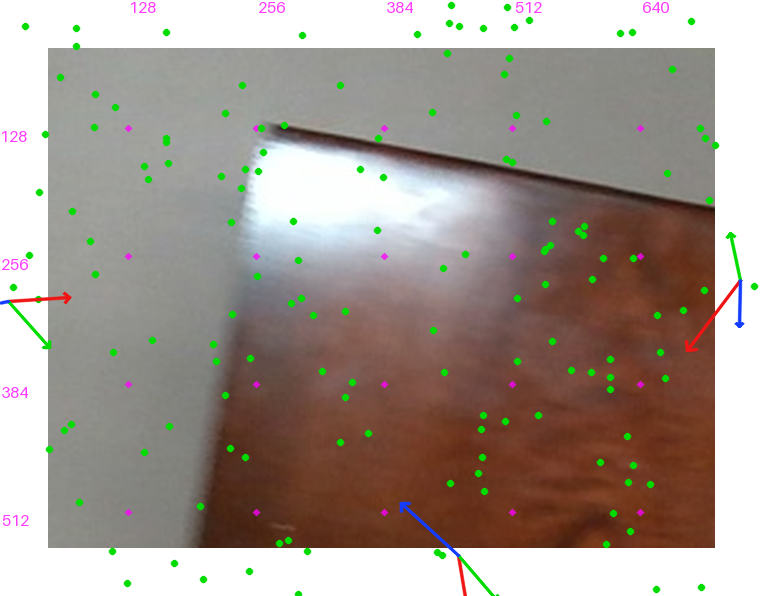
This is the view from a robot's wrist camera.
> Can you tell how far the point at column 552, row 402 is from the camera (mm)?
Around 348 mm.
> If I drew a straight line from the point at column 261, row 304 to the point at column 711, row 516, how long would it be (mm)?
Around 186 mm.
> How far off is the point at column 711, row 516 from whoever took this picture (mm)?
Around 328 mm.
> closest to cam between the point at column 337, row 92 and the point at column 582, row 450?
The point at column 582, row 450.
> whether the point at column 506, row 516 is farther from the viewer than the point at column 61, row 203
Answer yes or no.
No.
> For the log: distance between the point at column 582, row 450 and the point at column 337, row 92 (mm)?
Around 329 mm.
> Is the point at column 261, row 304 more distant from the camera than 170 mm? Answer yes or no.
Yes.
